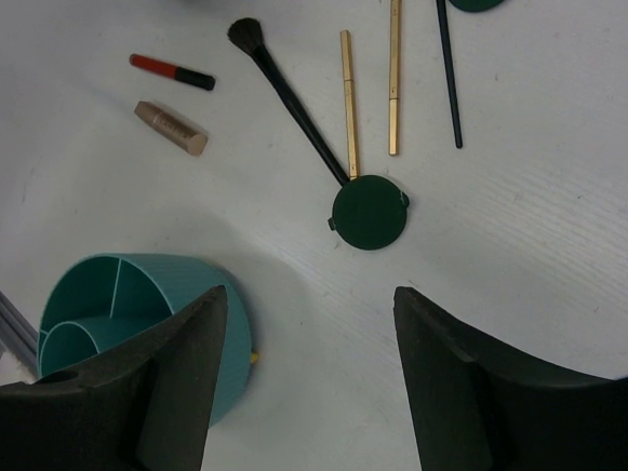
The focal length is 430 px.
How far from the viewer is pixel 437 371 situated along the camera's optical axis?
98 mm

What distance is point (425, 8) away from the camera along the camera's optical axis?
29.7cm

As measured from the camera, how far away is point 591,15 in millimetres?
254

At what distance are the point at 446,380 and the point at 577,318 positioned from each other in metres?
0.206

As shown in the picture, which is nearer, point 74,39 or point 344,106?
point 344,106

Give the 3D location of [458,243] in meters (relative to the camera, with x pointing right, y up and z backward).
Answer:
(0.097, -0.005, -0.283)

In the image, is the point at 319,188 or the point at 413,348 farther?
the point at 319,188

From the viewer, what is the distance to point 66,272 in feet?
1.053

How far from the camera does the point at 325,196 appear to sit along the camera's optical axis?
326 millimetres

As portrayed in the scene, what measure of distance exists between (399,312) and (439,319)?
32 mm

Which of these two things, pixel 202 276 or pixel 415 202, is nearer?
pixel 415 202

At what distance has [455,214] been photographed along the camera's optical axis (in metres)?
0.285

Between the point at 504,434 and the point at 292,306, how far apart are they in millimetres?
275

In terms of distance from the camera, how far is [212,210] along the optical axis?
1.221 ft

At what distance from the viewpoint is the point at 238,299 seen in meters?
0.338

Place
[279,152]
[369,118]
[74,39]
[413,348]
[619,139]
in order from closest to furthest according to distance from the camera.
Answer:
[413,348] → [619,139] → [369,118] → [279,152] → [74,39]

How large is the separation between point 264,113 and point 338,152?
0.254 feet

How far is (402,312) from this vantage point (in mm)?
134

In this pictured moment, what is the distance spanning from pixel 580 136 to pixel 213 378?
0.826ft

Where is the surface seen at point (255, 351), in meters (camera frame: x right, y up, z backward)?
(-0.048, -0.095, -0.349)

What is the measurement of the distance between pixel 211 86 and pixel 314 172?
0.129 m

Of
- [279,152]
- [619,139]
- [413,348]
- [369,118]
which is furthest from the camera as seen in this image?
[279,152]

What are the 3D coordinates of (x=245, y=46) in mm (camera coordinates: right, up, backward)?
(-58, 160, -357)
